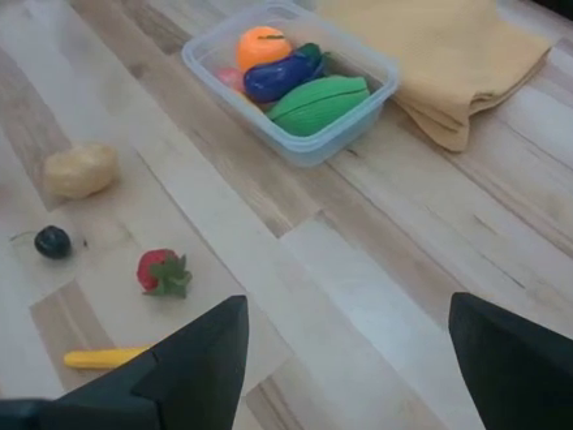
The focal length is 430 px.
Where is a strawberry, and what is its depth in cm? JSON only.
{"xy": [162, 274], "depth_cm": 29.2}
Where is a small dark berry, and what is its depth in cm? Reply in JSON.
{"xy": [52, 243], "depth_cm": 31.8}
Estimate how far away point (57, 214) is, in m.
0.354
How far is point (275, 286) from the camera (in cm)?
31.1
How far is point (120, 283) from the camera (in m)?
0.318
